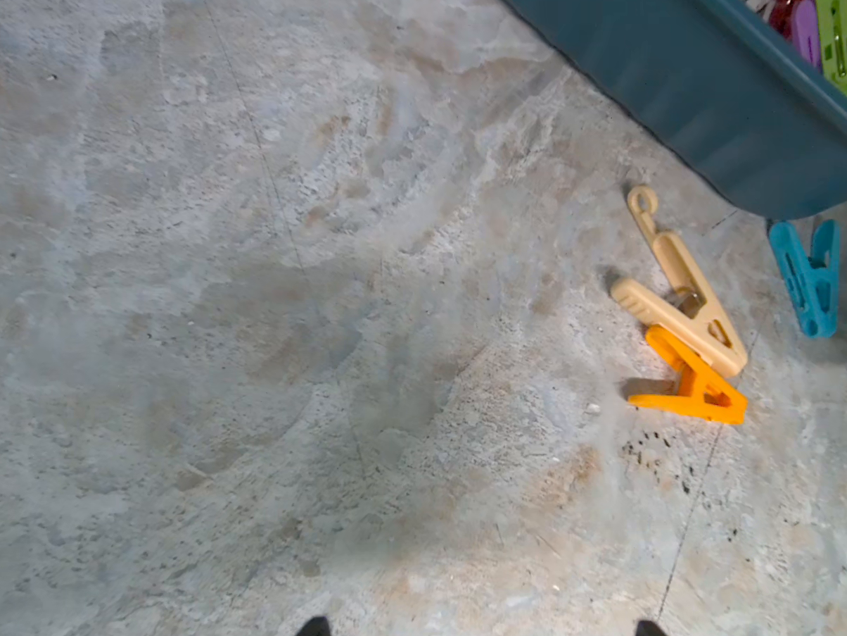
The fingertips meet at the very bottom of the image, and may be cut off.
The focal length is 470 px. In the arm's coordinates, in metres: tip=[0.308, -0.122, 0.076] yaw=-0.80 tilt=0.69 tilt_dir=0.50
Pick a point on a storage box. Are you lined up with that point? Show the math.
Storage box: at (691, 79)
Spot straight below the gripper: (439, 562)
Offset right in the picture ~ 0.082 m
Offset up in the picture ~ 0.153 m
Picture right, in the arm's axes = (cos(yaw), sin(yaw)) = (cos(-0.80), sin(-0.80)) = (0.697, -0.717)
Picture up, in the arm's axes = (-sin(yaw), cos(yaw)) = (0.717, 0.697)
Move = offset right * picture right + offset up * picture up = 0.082 * (0.697, -0.717) + 0.153 * (0.717, 0.697) = (0.167, 0.048) m
New position = tip + move = (0.308, -0.122) + (0.167, 0.048) = (0.475, -0.074) m
Distance to move = sqrt(0.167**2 + 0.048**2) = 0.174 m
Lined up (within 0.02 m)? 0.174 >= 0.02, so no
